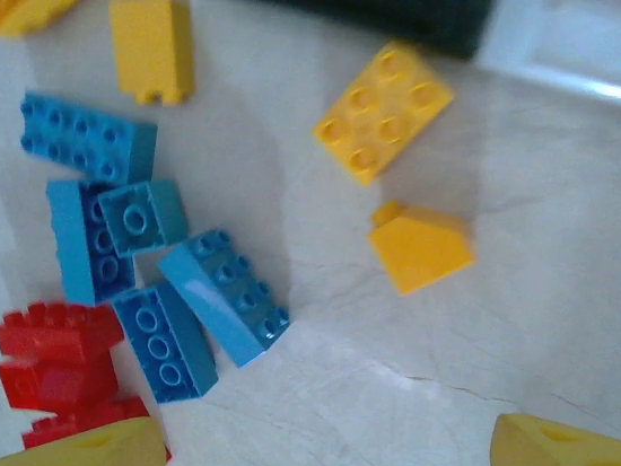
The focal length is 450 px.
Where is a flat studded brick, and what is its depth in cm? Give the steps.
Pixel: (384, 111)
Endpoints: (334, 158), (426, 65)
Size in pixels = sqrt((426 - 334)**2 + (158 - 65)**2) = 131 px
Real size ~ 4.8 cm
Depth = focal length * real size / size in pixels = 450 * 4.8 / 131 = 16.5 cm
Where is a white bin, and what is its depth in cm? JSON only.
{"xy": [596, 45], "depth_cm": 12.9}
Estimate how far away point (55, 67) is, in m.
0.230
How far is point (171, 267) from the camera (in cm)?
20.5
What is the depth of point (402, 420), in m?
0.228
